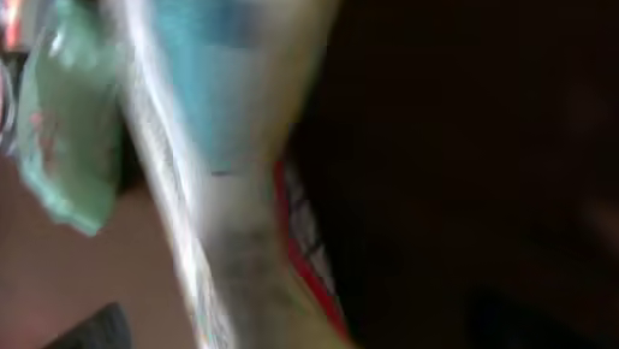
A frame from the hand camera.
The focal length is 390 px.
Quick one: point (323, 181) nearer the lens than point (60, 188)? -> Yes.
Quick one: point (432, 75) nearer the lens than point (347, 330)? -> Yes.
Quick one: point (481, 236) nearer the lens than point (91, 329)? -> No.
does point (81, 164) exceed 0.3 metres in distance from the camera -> No.
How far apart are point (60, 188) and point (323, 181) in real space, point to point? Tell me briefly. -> About 0.128 metres apart.
